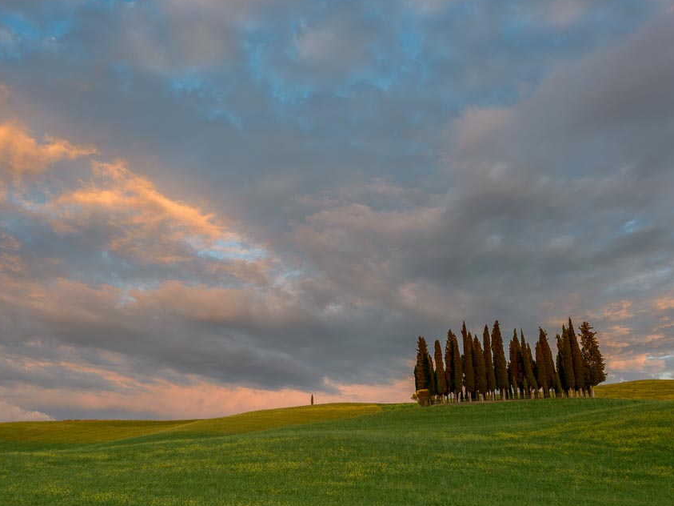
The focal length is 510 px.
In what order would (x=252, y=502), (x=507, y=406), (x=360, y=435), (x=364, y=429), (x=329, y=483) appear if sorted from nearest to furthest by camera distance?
(x=252, y=502)
(x=329, y=483)
(x=360, y=435)
(x=364, y=429)
(x=507, y=406)

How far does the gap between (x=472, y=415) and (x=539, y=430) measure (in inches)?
871

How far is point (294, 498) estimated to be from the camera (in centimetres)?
2308

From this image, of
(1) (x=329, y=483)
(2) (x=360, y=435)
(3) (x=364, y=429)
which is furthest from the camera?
(3) (x=364, y=429)

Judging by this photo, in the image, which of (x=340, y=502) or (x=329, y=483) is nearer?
(x=340, y=502)

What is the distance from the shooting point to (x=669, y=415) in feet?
136

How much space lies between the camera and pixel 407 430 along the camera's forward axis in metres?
54.9

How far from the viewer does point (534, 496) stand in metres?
23.6

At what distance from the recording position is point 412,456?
32.9 meters

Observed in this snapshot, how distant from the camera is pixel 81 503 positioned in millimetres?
22084

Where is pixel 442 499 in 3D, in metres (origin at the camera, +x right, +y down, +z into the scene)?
(4.74, 11.15, 22.61)

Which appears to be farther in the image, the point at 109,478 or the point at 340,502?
the point at 109,478

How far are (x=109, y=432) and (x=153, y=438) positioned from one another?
1692 centimetres

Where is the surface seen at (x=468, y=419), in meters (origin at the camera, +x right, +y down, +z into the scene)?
(16.22, 20.81, 62.57)

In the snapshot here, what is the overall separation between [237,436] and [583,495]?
35221mm

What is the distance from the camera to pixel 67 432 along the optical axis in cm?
7589

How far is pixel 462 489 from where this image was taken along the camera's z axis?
984 inches

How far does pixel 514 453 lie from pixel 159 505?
945 inches

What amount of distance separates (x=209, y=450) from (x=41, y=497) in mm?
16392

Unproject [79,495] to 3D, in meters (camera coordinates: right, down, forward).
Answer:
(-12.22, 11.53, 23.72)

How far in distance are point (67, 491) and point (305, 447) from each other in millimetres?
16268

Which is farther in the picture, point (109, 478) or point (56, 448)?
point (56, 448)

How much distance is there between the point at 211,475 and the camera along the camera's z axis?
1140 inches
